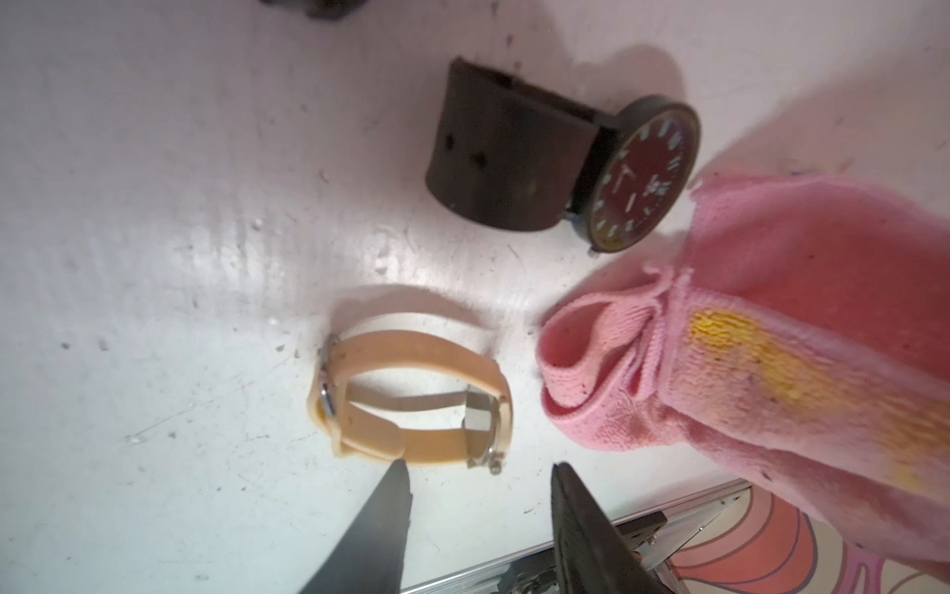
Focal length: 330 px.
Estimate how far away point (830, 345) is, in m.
0.097
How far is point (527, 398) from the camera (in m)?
0.157
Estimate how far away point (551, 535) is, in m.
0.296
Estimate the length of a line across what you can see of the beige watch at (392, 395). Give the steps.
True size ≈ 6.0 cm
Opposite edges: (312, 387), (511, 408)
Size in the image = √((511 - 312)² + (408 - 387)²) = 200 px
